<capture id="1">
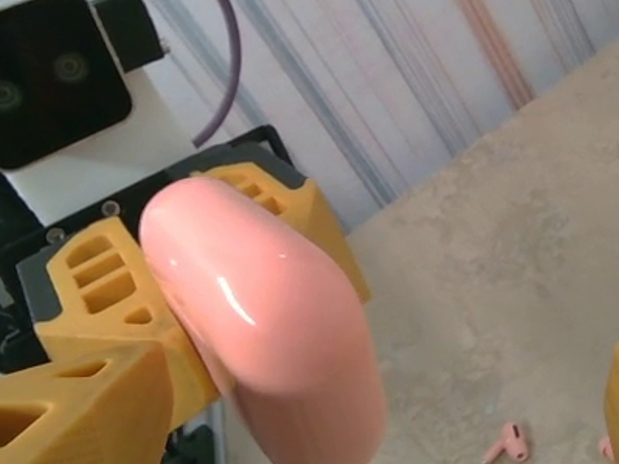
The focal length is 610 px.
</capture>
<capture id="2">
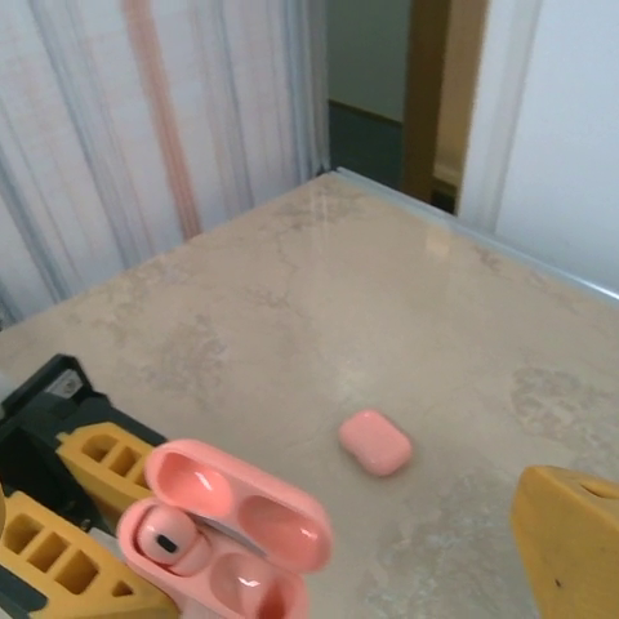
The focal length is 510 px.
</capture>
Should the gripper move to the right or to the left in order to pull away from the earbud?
right
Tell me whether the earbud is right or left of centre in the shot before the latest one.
right
